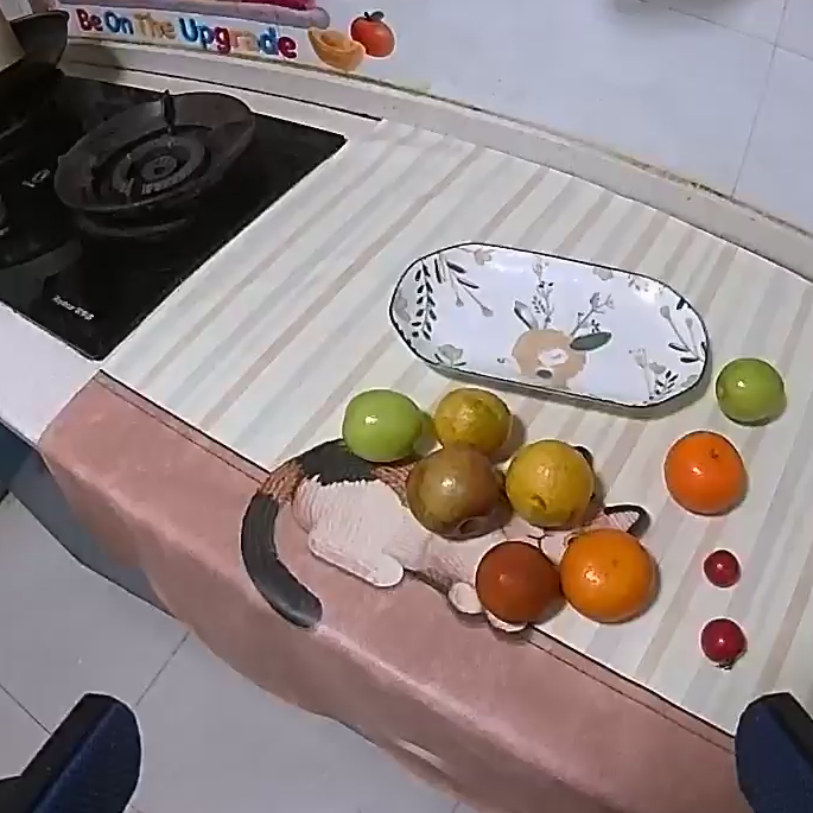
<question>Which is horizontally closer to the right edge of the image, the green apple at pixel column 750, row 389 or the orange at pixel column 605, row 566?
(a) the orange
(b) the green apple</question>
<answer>(b) the green apple</answer>
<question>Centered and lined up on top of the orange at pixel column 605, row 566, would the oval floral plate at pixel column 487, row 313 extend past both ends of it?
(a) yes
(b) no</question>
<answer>(a) yes</answer>
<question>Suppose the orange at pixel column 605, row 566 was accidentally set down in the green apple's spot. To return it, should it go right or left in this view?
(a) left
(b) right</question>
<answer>(a) left</answer>
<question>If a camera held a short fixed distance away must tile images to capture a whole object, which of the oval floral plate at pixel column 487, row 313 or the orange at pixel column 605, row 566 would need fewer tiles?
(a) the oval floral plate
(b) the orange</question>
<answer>(b) the orange</answer>
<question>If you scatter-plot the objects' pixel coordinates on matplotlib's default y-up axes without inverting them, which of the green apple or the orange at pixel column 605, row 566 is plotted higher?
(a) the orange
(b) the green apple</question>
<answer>(a) the orange</answer>
